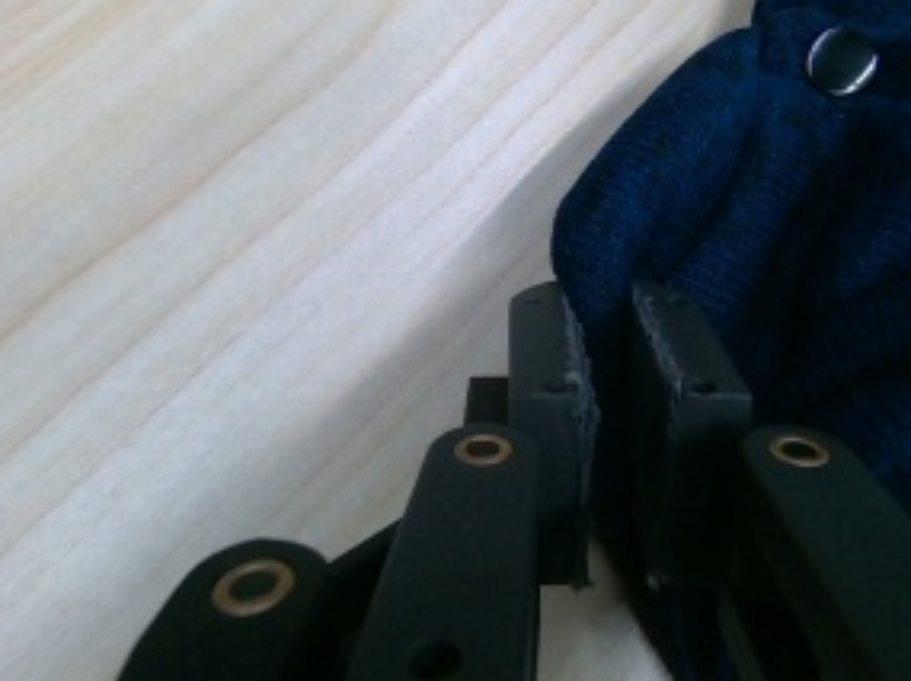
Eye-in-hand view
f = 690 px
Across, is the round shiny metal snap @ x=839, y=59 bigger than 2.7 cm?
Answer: no
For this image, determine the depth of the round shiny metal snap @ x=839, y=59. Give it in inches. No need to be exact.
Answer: 5 in
